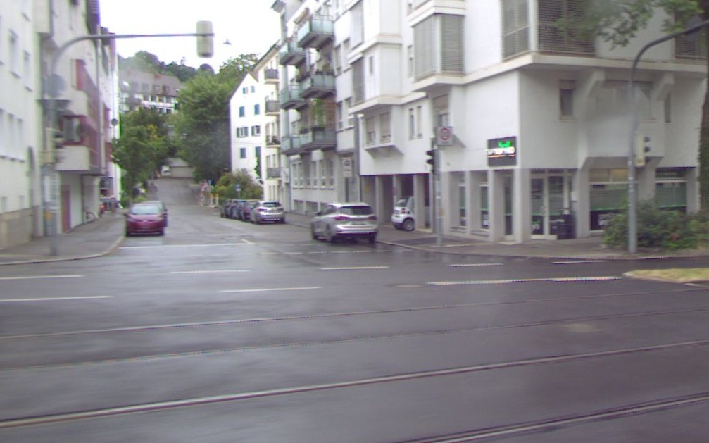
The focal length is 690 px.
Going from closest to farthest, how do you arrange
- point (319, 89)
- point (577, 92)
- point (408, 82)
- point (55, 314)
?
point (55, 314) → point (577, 92) → point (408, 82) → point (319, 89)

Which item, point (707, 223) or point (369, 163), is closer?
point (707, 223)

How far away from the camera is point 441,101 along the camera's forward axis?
22.2m

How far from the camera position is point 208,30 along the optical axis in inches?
801

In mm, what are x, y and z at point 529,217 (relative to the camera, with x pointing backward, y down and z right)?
(-23583, -122, 6131)

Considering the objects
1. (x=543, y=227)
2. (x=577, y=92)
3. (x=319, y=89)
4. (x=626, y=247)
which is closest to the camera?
(x=626, y=247)

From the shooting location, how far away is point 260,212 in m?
44.4

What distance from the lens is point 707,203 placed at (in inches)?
769

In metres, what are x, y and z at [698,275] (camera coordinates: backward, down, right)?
(-11.50, 0.94, 6.07)

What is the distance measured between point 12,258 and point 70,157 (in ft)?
72.3

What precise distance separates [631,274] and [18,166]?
22.6 meters

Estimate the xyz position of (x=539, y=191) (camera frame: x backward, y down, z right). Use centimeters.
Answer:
(-2345, -101, 645)

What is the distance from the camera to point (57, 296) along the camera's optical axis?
1013 centimetres

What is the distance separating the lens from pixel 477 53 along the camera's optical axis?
78.3 feet

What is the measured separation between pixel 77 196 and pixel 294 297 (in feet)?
142

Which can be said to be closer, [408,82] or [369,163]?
[408,82]

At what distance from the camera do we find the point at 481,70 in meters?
23.2

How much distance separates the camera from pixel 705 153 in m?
19.4

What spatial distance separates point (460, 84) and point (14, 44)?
16.0 metres

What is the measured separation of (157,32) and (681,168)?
18045 millimetres

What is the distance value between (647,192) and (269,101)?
148 ft

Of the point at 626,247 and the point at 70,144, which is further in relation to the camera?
the point at 70,144

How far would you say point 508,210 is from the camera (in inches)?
937
